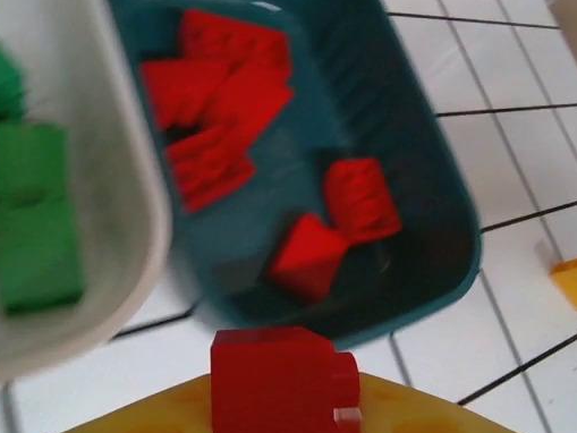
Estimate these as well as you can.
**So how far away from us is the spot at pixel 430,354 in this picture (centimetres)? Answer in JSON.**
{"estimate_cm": 28.1}

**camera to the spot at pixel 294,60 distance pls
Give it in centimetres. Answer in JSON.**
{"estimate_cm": 31.4}

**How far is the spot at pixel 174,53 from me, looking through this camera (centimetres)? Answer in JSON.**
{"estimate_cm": 26.7}

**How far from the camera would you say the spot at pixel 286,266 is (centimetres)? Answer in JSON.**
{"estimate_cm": 23.6}

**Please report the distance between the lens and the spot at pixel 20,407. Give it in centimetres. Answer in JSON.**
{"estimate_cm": 17.6}

